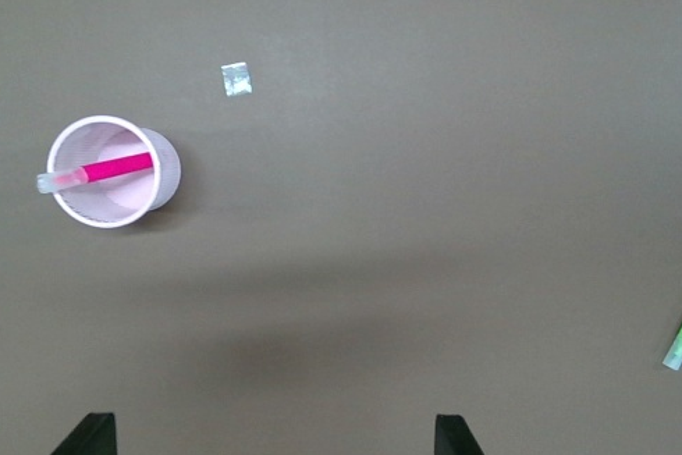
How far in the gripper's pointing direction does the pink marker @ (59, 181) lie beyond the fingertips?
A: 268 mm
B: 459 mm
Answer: A
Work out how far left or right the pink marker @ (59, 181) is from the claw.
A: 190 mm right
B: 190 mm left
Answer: B
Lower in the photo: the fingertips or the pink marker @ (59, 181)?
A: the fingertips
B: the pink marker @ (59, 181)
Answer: A
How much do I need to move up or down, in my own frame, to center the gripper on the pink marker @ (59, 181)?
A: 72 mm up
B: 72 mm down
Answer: A
